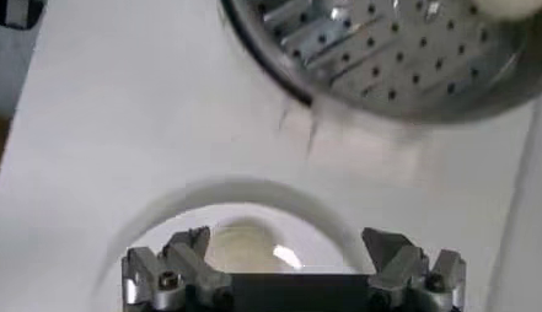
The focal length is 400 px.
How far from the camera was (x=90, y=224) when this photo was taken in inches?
17.56

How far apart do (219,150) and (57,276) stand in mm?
225

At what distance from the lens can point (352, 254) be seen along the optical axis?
1.591 feet

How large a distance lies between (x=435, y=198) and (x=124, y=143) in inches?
14.75

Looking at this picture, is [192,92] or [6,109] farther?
[6,109]

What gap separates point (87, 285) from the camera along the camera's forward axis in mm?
448

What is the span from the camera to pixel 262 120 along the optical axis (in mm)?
466

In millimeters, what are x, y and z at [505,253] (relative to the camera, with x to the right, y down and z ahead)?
(295, 123, 510)

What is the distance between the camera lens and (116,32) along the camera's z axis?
0.442 m

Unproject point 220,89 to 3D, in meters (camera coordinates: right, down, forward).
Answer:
(-0.058, -0.077, 0.459)

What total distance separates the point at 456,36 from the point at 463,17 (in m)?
0.017

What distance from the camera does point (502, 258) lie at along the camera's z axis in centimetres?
50.9

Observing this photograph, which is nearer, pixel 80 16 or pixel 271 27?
pixel 271 27

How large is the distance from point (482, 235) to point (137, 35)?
18.90 inches

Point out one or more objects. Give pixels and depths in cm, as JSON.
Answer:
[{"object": "baozi", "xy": [240, 248], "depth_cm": 45.8}]

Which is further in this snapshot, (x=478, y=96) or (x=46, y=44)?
(x=46, y=44)

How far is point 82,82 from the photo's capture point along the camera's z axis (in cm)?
44.0

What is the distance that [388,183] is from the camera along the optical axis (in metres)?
0.488
